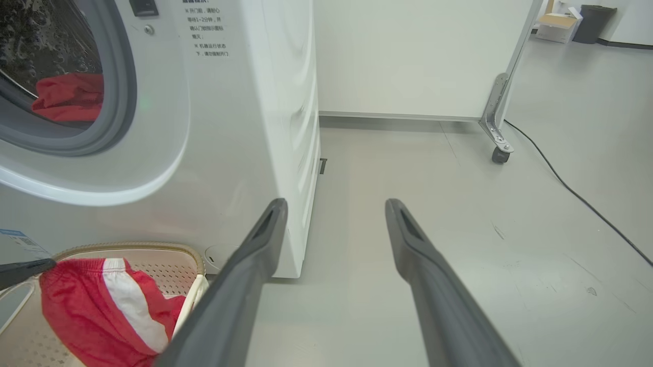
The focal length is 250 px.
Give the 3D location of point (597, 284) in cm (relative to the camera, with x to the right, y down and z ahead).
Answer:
(54.3, 20.4, 46.8)

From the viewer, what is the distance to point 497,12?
0.628 meters

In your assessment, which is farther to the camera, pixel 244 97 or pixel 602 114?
pixel 602 114

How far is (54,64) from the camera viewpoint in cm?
44.4

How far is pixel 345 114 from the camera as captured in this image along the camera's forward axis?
0.888 meters

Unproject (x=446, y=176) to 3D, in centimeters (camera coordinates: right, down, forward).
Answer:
(35.4, -1.8, 72.8)

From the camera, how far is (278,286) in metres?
0.477

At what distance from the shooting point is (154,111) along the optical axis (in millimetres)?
263

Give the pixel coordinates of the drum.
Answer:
[41, 46]

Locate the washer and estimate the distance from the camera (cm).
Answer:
(244,111), 23.9 cm

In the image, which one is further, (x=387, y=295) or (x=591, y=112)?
(x=591, y=112)

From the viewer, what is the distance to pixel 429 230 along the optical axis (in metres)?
0.577

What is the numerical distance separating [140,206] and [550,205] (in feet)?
2.929

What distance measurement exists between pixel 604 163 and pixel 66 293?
1.294 m

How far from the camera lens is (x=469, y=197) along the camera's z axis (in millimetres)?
665

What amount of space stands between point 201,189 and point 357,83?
0.641 meters

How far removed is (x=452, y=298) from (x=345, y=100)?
0.840m

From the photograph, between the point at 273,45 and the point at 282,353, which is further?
the point at 282,353

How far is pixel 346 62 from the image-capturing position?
76.1 centimetres
